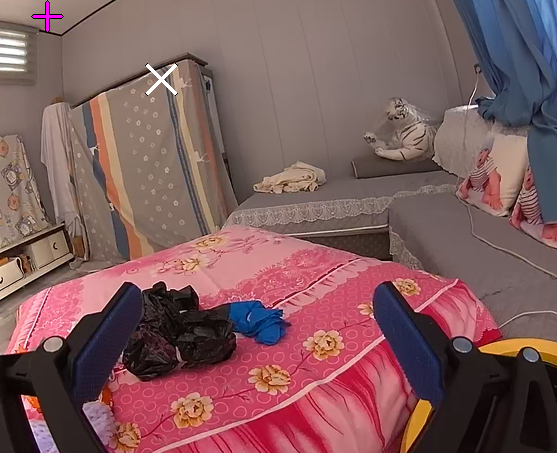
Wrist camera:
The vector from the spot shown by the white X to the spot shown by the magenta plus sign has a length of 2.22m.
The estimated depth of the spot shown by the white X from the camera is 1.91m.
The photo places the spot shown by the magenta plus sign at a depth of 1.81m.
